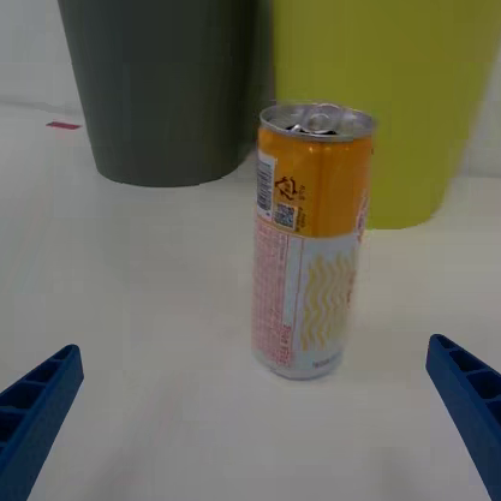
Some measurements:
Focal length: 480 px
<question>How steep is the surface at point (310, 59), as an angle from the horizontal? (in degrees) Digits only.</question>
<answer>81</answer>
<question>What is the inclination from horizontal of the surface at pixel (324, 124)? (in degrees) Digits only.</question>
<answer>14</answer>
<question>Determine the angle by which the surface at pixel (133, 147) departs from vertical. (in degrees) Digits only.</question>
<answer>8</answer>
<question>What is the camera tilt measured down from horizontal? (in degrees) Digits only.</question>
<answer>31</answer>
